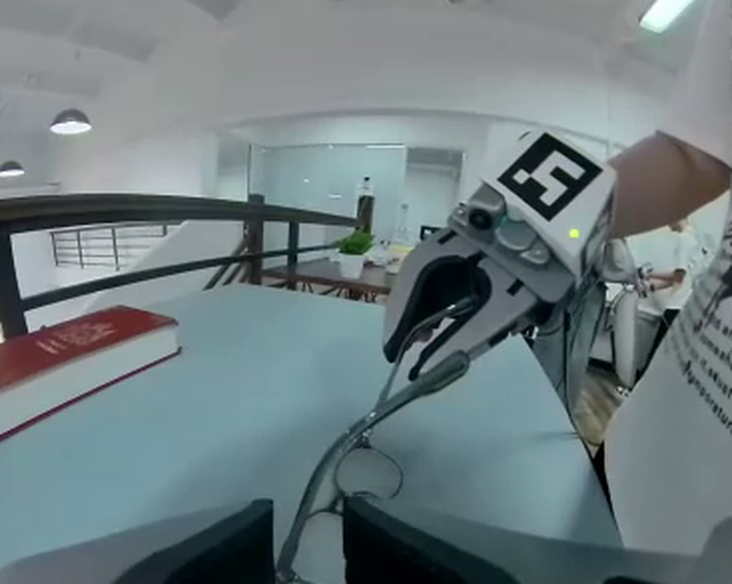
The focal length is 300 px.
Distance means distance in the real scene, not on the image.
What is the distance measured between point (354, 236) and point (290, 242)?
637 mm

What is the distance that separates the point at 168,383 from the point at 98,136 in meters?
6.45

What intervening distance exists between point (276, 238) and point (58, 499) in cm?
463.5

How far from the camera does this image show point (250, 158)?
532.9 cm

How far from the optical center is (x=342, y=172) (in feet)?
17.57

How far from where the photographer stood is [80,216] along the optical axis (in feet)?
1.80

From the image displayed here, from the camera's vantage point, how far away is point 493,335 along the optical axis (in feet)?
0.67

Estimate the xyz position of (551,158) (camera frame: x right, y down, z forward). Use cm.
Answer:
(12.6, -9.4, 19.3)

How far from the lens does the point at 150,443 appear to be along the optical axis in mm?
199

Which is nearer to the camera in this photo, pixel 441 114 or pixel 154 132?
pixel 441 114

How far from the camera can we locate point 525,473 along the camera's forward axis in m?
0.23

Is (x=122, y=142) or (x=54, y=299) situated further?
(x=122, y=142)

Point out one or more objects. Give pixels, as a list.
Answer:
- glasses (346, 455)

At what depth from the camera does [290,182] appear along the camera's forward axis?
5554 mm

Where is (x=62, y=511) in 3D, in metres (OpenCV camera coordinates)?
(-0.208, 0.143, 0.106)

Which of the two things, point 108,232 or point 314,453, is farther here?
point 108,232

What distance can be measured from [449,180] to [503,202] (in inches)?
218.49

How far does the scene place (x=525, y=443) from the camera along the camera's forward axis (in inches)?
11.09
